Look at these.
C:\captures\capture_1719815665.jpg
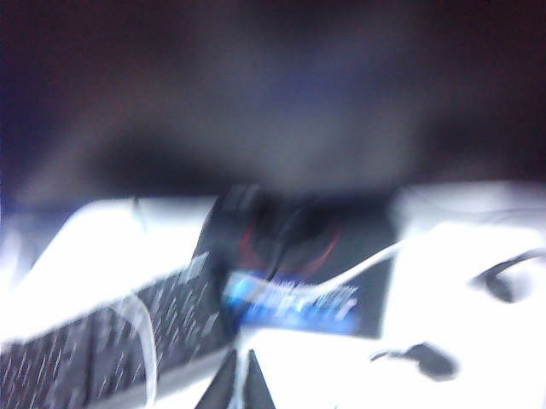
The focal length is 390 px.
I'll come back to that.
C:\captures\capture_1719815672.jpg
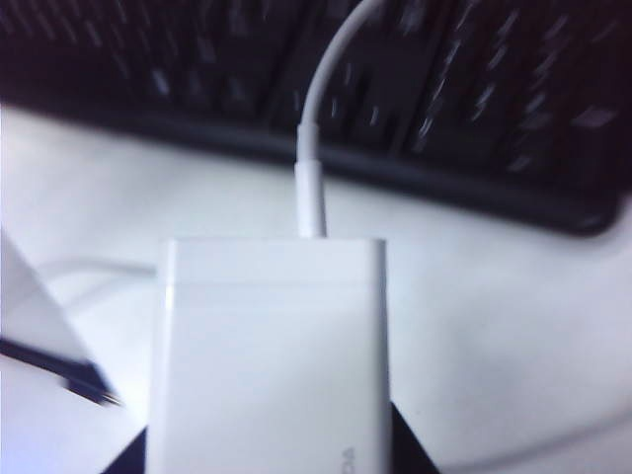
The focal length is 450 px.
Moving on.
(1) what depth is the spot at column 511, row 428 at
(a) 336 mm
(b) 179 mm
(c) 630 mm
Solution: b
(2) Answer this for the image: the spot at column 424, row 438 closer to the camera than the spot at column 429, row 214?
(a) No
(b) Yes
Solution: b
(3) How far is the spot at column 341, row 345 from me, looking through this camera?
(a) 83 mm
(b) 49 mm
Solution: a
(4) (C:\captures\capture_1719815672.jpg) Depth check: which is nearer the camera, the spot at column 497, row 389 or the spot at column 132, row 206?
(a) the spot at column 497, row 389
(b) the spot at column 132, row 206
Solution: a
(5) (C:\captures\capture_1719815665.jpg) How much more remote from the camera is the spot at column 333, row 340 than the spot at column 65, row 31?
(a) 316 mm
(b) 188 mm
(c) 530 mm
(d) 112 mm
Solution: d
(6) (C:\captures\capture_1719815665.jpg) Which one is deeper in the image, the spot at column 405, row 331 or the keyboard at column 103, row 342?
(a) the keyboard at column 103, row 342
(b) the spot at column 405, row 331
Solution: a
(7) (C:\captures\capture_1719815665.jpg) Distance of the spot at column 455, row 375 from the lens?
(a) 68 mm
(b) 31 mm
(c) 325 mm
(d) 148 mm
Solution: c
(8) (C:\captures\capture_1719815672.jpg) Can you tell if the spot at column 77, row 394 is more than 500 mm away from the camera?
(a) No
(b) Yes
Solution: a
